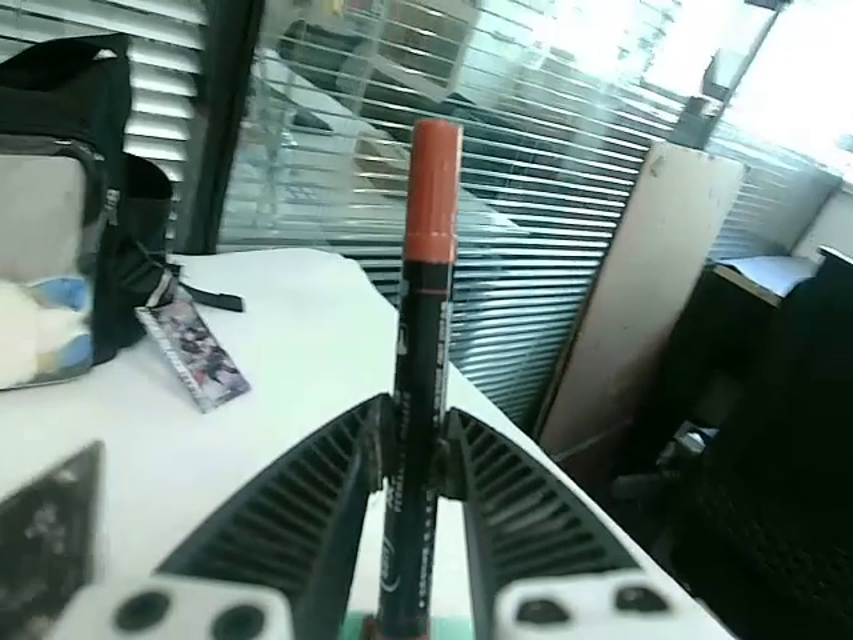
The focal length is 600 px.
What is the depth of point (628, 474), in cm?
161.8
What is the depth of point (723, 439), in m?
0.81
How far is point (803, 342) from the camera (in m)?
0.70
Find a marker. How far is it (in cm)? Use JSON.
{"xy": [416, 335], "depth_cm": 12.8}
